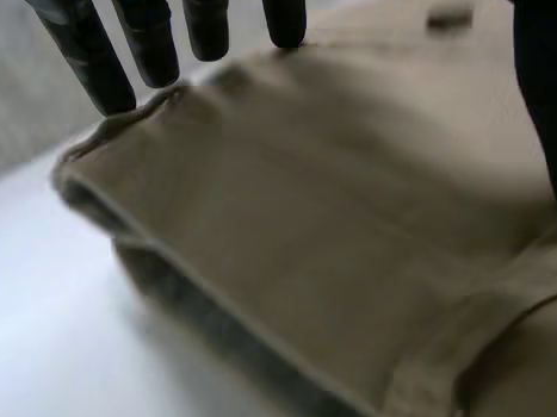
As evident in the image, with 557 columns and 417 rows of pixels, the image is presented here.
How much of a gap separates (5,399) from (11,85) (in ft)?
1.410

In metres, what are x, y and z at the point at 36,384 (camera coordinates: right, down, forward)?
(-0.133, 0.097, 0.258)

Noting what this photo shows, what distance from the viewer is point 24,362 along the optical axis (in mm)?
273

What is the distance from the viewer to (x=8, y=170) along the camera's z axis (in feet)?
1.894

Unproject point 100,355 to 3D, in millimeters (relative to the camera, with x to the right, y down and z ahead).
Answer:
(-100, 83, 266)

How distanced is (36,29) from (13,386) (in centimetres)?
45.8

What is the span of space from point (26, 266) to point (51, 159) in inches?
9.62

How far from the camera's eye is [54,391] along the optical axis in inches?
9.90

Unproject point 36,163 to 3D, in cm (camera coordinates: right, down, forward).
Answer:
(-28.8, -5.3, 57.0)

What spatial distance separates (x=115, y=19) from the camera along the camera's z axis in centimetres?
61.2

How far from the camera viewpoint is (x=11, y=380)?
265mm

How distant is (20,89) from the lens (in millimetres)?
571

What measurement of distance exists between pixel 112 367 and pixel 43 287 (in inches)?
4.15

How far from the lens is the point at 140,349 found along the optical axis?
263 mm

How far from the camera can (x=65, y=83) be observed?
1.954ft

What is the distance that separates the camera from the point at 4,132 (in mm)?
568
